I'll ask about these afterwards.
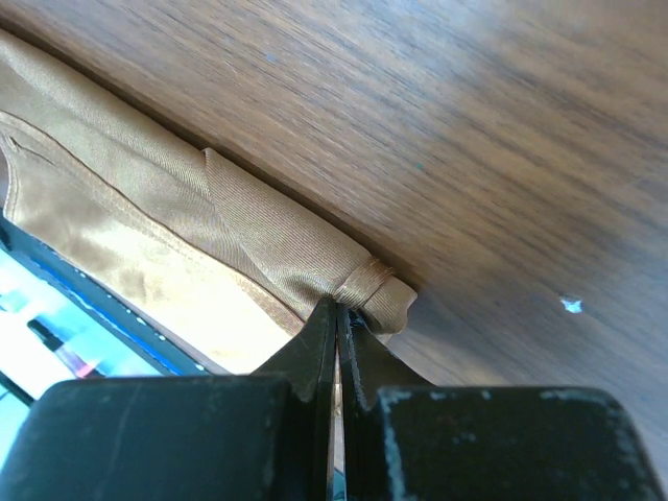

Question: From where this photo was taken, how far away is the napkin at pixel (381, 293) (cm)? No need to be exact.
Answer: about 12 cm

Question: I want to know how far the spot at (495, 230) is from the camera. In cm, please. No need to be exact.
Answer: about 10 cm

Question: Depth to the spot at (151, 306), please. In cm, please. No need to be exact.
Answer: about 25 cm

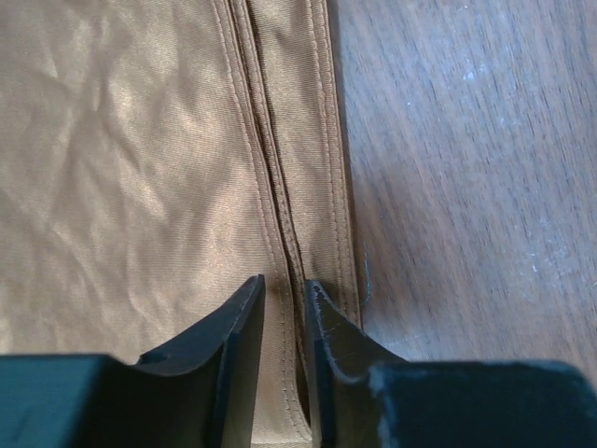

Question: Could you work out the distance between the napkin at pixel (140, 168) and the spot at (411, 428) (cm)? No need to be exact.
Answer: about 16 cm

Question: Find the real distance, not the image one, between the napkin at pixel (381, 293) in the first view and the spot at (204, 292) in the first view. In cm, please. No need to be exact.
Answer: about 12 cm

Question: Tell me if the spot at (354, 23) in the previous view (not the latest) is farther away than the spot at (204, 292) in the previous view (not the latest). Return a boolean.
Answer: false

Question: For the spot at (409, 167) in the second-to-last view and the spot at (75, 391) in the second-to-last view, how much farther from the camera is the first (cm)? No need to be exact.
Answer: about 7 cm

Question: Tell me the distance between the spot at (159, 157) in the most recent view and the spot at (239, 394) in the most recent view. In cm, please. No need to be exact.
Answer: about 10 cm

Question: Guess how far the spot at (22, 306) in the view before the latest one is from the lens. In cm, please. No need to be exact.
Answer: about 77 cm

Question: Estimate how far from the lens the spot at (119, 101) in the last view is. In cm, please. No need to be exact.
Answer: about 15 cm

